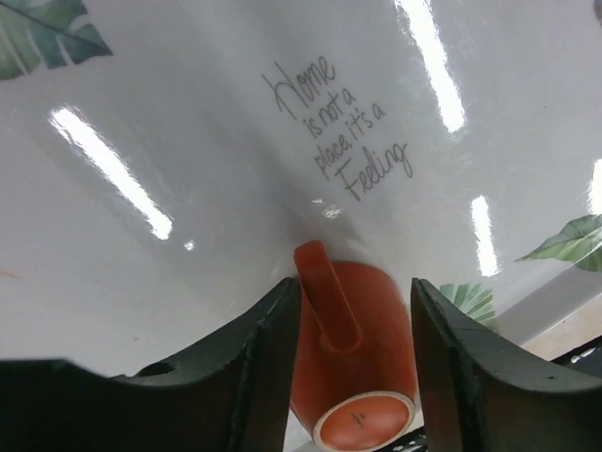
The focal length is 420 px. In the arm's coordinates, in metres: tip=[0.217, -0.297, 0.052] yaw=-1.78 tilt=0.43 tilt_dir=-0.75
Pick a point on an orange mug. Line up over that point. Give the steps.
Orange mug: at (355, 371)
Going straight down, the gripper lands at: (337, 246)
Error right in the picture ≈ -0.004 m
Error up in the picture ≈ -0.018 m
Picture right, in the arm's axes = (cos(yaw), sin(yaw)) = (cos(-1.78), sin(-1.78)) = (-0.208, -0.978)
Picture up, in the arm's axes = (-sin(yaw), cos(yaw)) = (0.978, -0.208)
Move = error right · picture right + error up · picture up = -0.004 · (-0.208, -0.978) + (-0.018) · (0.978, -0.208) = (-0.017, 0.008) m
New position = tip + move = (0.217, -0.297) + (-0.017, 0.008) = (0.200, -0.289) m
Distance to move = √((-0.017)² + 0.008²) = 0.019 m
Already lined up (within 0.02 m)? 0.019 < 0.02, so yes
